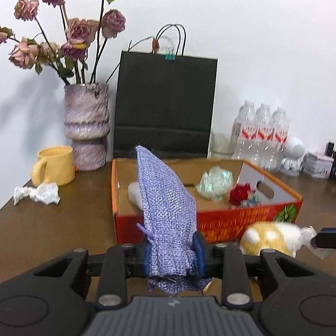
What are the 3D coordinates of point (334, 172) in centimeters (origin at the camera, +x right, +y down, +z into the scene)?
(66.2, 0.7, 69.1)

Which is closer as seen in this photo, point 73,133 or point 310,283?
point 310,283

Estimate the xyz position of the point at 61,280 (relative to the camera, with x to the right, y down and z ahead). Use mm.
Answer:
(-39, 40, 65)

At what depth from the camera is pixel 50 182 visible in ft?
1.512

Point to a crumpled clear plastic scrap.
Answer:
(311, 239)

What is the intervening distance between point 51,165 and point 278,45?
2.576ft

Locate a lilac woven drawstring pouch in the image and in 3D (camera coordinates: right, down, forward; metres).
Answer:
(166, 203), at (-0.001, 0.023, 0.142)

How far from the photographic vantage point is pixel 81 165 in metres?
0.579

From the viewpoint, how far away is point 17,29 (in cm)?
50.5

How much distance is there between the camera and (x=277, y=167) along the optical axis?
725 millimetres

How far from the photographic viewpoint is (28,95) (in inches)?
23.65

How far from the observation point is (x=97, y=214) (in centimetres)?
39.0

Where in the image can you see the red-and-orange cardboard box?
(249, 217)

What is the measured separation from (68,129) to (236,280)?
569mm

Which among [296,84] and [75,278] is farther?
[296,84]

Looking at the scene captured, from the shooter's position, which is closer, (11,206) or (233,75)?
(11,206)

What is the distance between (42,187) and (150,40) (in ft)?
1.620

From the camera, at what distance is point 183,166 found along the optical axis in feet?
1.650

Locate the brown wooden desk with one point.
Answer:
(38, 238)

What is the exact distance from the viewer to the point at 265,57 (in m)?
0.620

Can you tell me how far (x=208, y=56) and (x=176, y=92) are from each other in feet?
0.651
